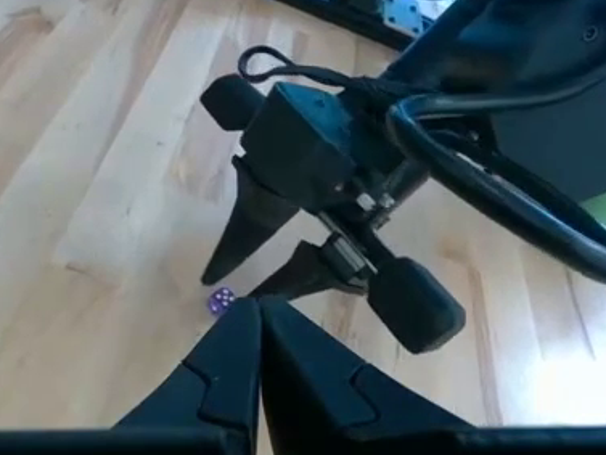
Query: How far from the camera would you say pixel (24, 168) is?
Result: about 32.3 centimeters
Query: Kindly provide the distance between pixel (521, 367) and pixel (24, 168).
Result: about 37.4 centimeters
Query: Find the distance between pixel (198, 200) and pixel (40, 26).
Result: about 21.4 centimeters
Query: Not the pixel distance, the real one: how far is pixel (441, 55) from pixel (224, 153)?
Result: about 20.3 centimeters
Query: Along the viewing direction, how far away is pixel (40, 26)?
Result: about 41.5 centimeters
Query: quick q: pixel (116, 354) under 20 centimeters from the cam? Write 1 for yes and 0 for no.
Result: 0
